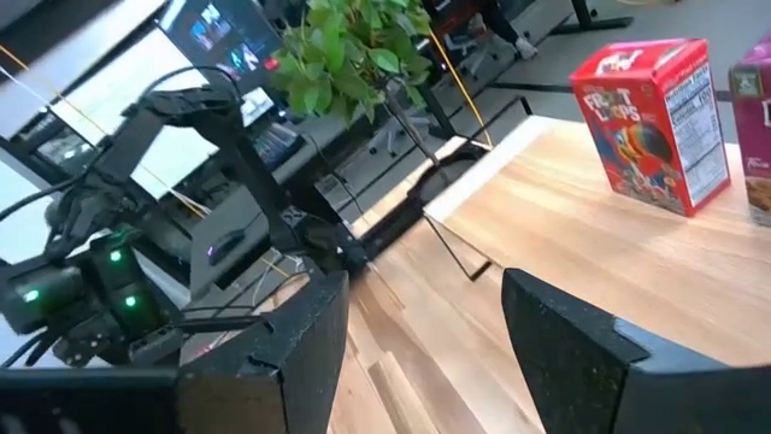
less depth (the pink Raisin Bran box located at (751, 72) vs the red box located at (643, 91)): the pink Raisin Bran box
